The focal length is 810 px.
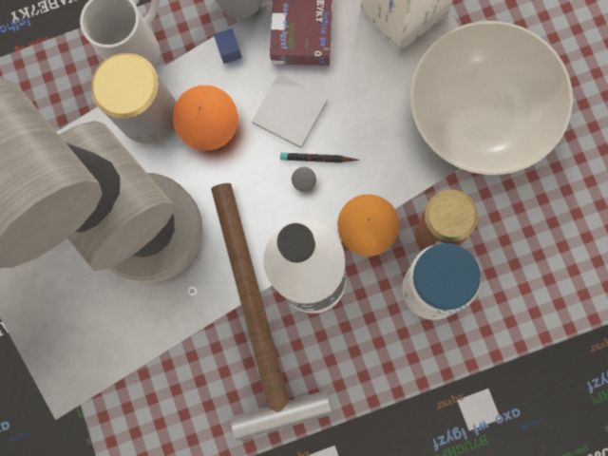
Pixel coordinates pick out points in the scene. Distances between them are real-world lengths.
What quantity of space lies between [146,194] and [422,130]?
33.4 centimetres

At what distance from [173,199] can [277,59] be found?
210 millimetres

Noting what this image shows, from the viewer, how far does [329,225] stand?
946 mm

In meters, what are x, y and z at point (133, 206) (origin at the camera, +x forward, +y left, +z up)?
(0.716, 0.151, 0.019)

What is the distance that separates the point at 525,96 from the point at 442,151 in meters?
0.129

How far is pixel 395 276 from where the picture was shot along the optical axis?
933mm

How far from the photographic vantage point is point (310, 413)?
0.887 m

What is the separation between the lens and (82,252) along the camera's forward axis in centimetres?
73.0

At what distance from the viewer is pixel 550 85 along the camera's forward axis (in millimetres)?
927

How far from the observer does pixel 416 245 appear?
93.7cm

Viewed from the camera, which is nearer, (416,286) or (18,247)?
(18,247)

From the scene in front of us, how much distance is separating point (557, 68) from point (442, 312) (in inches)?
12.69

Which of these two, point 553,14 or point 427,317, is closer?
point 427,317

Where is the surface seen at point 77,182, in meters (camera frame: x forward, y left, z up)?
(0.570, 0.160, 0.032)

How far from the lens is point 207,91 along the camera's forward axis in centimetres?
91.5

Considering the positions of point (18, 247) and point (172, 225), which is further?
point (172, 225)

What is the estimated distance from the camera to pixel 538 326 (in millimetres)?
914
